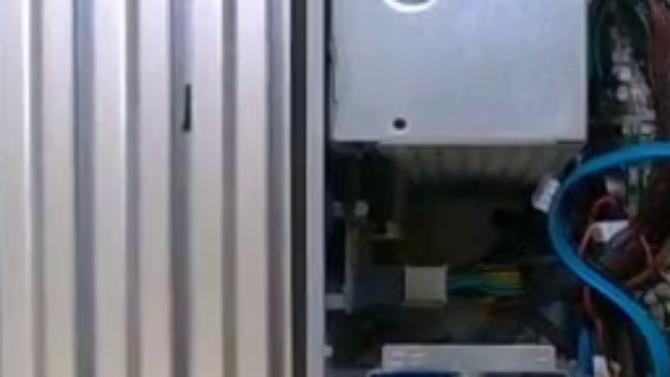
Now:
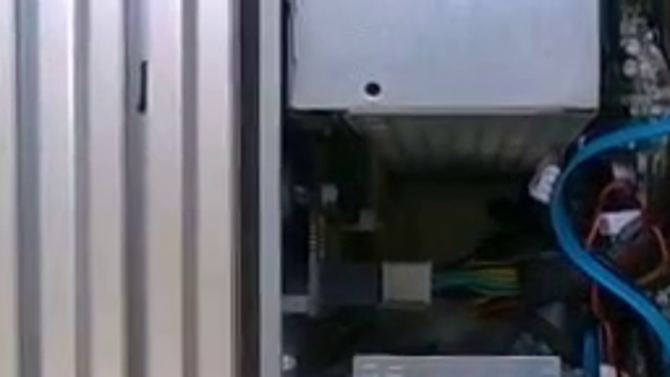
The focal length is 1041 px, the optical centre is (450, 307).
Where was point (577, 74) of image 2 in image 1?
[568, 112]
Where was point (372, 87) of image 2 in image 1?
[399, 123]
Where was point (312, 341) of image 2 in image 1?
[346, 332]
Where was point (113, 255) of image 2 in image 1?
[161, 258]
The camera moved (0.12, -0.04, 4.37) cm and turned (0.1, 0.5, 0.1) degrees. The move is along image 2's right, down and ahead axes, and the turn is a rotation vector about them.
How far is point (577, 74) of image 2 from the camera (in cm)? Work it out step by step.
Match in image 1: (568, 112)
Lens distortion: small
Corrected for the turn = (568, 112) rotated by (-0.1, -0.5, -0.1) degrees = (558, 114)
Parallax in y = 114 - 74 = 40 px
Pixels from centre = 114 - 307 = -193 px
Depth = (focal length * move down - pixels from centre * move ahead) / parallax = (1041 * (-0.04) - (-193) * 4.37) / 40 = (-41.64 - (-843.41)) / 40 = 801.77 / 40 = 20.0 cm
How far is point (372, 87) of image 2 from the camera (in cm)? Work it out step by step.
Match in image 1: (399, 123)
Lens distortion: small
Corrected for the turn = (399, 123) rotated by (-0.1, -0.5, -0.1) degrees = (390, 125)
Parallax in y = 125 - 87 = 38 px
Pixels from centre = 125 - 307 = -182 px
Depth = (focal length * move down - pixels from centre * move ahead) / parallax = (1041 * (-0.04) - (-182) * 4.37) / 38 = (-41.64 - (-795.34)) / 38 = 753.7 / 38 = 19.8 cm
